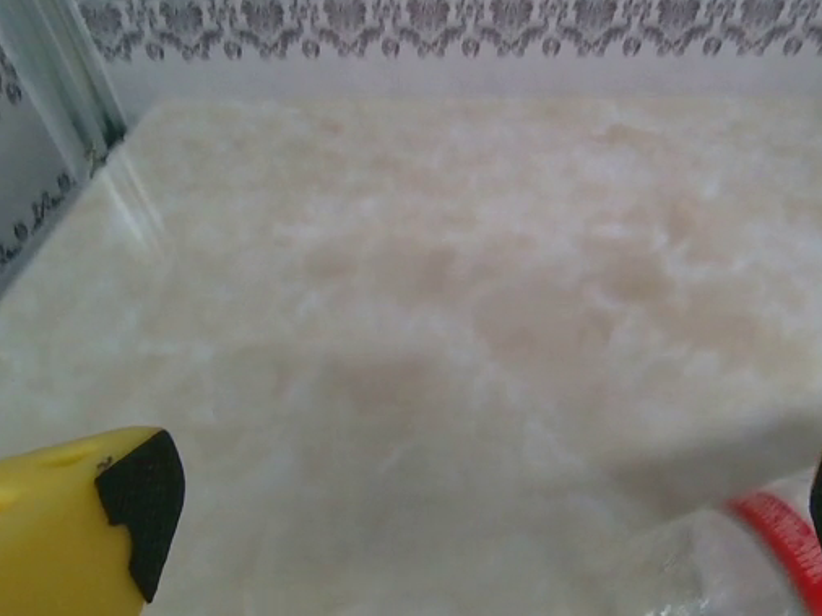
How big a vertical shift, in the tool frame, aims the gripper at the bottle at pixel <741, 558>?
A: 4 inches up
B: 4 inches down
B
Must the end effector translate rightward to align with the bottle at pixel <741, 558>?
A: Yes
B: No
A
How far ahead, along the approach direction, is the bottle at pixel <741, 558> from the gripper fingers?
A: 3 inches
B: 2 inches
B
